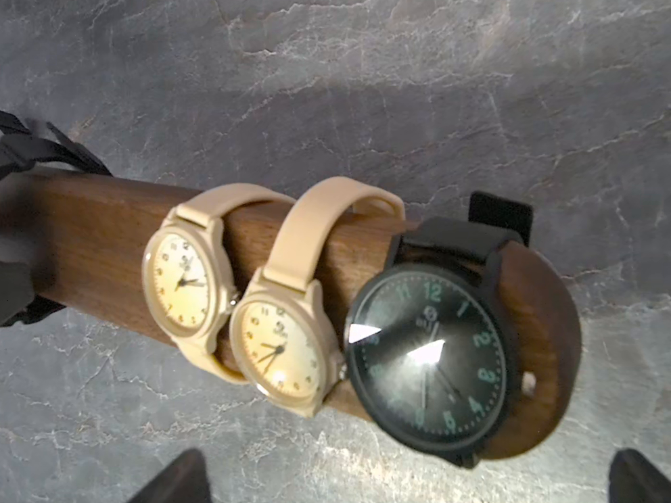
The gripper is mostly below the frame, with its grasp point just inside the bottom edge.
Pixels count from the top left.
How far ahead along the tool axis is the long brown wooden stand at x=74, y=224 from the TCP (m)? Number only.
0.084
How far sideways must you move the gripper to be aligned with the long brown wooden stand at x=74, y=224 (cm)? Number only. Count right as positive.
-12.2
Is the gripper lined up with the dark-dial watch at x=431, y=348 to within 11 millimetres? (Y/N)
N
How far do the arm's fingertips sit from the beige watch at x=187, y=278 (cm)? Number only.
8.1
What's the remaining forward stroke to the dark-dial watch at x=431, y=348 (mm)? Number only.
14
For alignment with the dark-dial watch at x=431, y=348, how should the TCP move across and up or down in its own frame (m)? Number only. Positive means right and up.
0.005, 0.020
